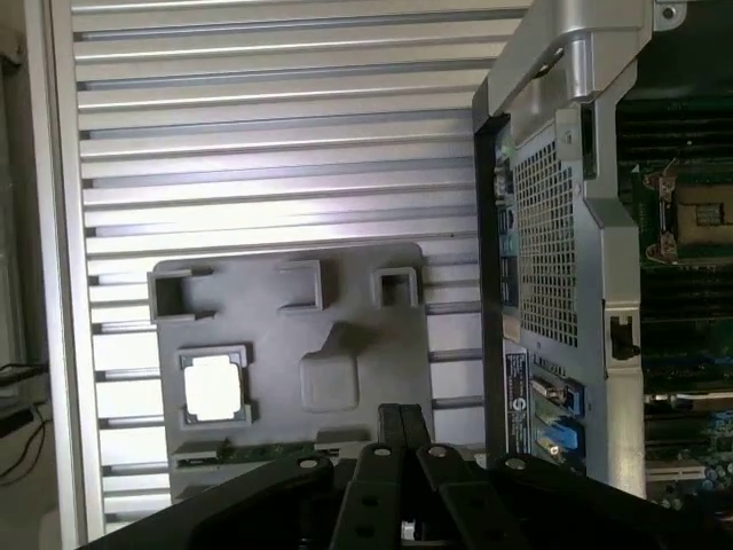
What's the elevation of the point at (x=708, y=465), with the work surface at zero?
Roughly 2.2 cm

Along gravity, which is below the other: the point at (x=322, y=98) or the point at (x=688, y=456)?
The point at (x=322, y=98)

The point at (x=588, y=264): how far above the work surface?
Roughly 15.8 cm

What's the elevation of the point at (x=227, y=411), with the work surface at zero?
Roughly 2.1 cm

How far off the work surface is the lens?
Roughly 36.7 cm

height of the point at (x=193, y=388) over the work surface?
Roughly 2.2 cm

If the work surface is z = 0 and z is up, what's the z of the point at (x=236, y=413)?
Roughly 1.9 cm

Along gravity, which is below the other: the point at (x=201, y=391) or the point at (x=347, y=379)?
The point at (x=201, y=391)

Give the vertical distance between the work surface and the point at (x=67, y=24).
Roughly 0.0 cm

